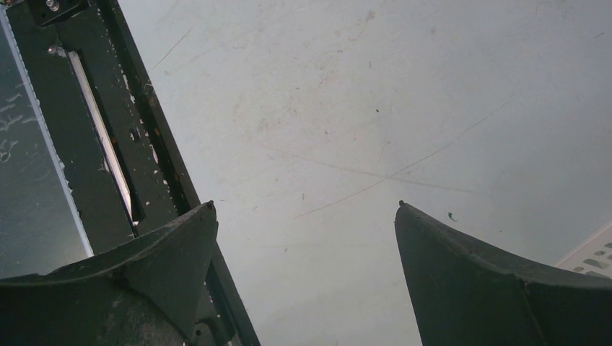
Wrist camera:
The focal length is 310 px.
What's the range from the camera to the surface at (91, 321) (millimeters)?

61

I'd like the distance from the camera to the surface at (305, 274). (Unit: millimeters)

347

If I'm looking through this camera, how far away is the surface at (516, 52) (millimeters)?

327

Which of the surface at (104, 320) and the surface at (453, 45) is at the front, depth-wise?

surface at (104, 320)

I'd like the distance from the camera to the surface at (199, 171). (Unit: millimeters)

366

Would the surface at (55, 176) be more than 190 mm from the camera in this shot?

yes

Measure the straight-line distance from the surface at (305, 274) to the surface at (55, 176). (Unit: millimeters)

332

